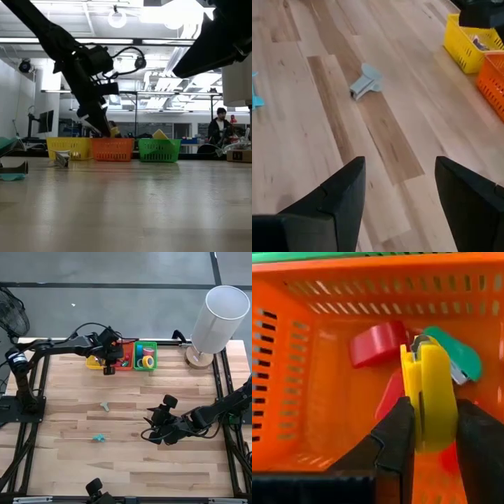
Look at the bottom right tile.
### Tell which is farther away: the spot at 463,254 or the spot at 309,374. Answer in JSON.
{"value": "spot at 309,374"}

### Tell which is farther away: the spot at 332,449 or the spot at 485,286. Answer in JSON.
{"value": "spot at 332,449"}

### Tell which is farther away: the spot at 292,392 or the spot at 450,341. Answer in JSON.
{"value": "spot at 292,392"}

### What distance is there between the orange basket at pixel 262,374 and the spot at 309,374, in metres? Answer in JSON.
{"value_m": 0.032}

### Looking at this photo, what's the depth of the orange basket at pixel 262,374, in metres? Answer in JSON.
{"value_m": 0.172}

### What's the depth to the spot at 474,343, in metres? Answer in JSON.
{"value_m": 0.166}

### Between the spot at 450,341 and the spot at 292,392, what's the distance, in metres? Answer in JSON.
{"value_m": 0.101}

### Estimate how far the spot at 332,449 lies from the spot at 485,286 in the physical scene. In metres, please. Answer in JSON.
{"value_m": 0.130}

